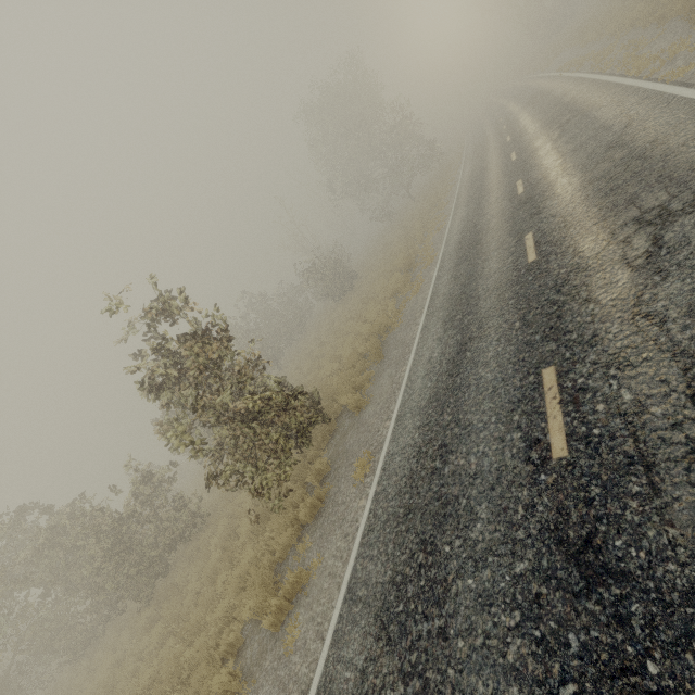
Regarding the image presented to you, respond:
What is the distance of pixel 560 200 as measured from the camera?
839 centimetres

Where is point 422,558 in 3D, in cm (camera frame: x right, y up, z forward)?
(97, -272, 448)

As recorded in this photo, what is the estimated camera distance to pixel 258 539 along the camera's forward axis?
9.52m

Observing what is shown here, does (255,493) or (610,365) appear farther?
(255,493)

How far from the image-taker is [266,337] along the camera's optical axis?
30609 millimetres

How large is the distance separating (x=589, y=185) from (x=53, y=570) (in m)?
22.7

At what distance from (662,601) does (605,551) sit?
479 mm

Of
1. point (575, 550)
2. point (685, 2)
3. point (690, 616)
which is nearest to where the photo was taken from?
point (690, 616)

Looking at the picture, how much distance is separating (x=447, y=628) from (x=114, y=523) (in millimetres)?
12976

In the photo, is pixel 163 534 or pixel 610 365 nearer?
pixel 610 365

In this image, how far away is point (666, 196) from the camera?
5.52 m

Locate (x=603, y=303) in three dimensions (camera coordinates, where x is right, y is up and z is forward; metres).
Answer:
(3.65, 0.63, 4.96)

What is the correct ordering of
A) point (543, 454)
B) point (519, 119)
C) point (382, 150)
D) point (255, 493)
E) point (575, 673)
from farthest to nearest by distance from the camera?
point (382, 150), point (519, 119), point (255, 493), point (543, 454), point (575, 673)

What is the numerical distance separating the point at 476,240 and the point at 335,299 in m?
18.4

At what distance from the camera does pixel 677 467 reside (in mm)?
2971

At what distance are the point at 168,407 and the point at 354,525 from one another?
4.42 meters

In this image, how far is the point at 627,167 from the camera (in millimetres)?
7055

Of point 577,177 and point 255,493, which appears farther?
point 577,177

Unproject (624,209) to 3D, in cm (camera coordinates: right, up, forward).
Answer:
(489, 244, 612)

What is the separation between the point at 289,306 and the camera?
112ft

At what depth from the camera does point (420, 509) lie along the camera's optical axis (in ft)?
16.8
